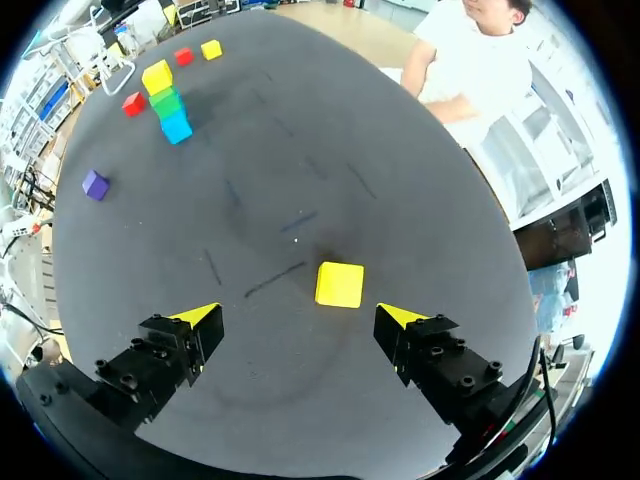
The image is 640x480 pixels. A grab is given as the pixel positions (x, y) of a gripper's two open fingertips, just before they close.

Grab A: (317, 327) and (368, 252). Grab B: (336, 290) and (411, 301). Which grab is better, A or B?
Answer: A

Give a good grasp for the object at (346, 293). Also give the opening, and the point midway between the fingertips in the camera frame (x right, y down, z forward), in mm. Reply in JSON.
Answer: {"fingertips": [[303, 283], [367, 286]], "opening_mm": 52, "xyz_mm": [24, 42, 163]}

